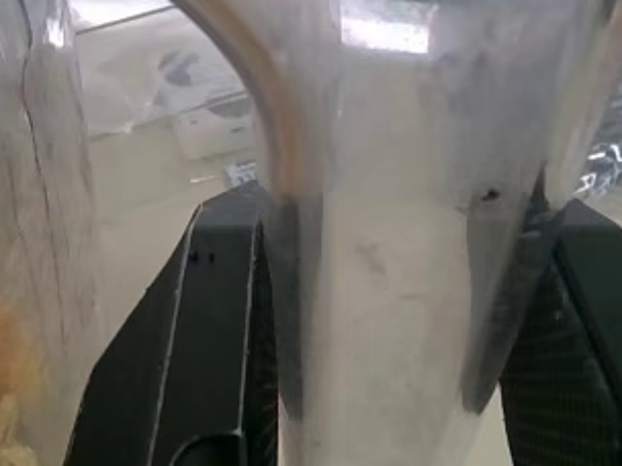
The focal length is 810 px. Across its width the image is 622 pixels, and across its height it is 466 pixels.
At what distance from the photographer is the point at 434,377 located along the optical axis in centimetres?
7.9

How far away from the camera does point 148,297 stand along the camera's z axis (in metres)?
0.07

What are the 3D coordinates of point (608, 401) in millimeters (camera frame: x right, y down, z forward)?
(22, 13, 63)

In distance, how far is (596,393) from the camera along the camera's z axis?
0.211 feet

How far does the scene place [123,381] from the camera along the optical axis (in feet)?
0.21

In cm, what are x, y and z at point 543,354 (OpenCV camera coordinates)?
(2.0, 1.0, 7.3)

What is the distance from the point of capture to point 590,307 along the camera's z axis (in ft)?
0.23

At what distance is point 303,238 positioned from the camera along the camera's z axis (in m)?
0.07

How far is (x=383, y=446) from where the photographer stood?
0.289ft

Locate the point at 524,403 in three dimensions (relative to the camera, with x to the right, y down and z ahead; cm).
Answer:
(2.0, 1.6, 7.7)

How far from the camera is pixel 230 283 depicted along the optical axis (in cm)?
6.9

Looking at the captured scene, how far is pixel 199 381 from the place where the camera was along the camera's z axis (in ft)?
0.21
